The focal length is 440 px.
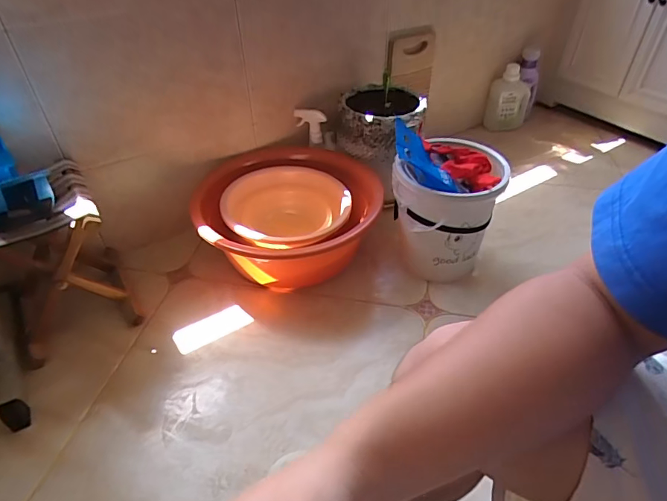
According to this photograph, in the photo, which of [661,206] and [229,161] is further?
[229,161]

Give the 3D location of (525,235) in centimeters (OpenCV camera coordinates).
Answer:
(53.7, -4.0, 121.3)

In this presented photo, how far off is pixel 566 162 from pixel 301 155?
0.941 m

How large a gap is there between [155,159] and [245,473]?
0.759m

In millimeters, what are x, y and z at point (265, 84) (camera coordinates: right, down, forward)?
(-180, -441, 1176)

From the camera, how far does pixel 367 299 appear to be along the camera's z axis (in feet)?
3.411

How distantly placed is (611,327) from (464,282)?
825 millimetres

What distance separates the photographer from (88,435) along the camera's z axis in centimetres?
80.5

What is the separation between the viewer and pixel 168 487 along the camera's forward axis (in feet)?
2.434

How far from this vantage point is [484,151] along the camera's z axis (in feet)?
3.265

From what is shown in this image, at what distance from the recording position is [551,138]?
62.93 inches

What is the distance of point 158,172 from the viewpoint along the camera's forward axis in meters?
1.134

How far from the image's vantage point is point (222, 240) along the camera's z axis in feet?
3.067

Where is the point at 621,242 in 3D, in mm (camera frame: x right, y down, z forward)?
(184, -5, 276)

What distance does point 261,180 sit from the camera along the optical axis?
3.858 ft

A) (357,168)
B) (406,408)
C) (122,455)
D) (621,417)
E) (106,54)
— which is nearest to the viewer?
(406,408)

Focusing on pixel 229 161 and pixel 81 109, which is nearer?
pixel 81 109

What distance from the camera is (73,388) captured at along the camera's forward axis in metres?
0.868

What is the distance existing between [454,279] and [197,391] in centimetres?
64.2

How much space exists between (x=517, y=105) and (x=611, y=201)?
1459mm

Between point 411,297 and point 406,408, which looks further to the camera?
point 411,297

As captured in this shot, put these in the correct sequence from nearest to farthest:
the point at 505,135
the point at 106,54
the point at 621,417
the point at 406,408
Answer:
the point at 406,408 < the point at 621,417 < the point at 106,54 < the point at 505,135

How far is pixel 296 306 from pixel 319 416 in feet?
0.915
